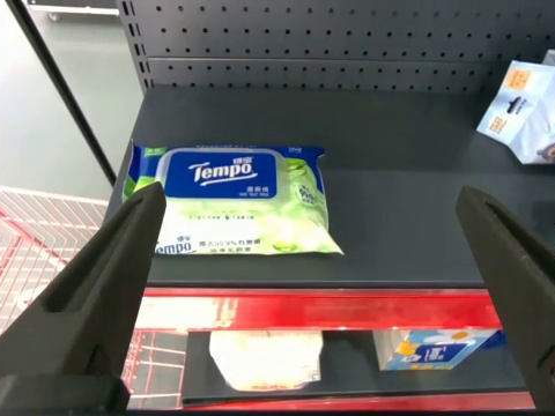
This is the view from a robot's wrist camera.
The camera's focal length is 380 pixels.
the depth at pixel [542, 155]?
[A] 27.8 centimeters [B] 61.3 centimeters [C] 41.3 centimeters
C
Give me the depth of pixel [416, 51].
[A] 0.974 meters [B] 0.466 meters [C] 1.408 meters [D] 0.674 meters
B
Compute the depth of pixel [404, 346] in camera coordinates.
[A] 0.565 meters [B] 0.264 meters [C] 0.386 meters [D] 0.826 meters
A
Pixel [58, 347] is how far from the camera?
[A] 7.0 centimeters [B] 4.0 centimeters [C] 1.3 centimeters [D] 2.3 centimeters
A
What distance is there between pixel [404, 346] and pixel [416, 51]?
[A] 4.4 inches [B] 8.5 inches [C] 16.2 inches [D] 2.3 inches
C
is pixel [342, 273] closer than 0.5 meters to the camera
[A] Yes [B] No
A
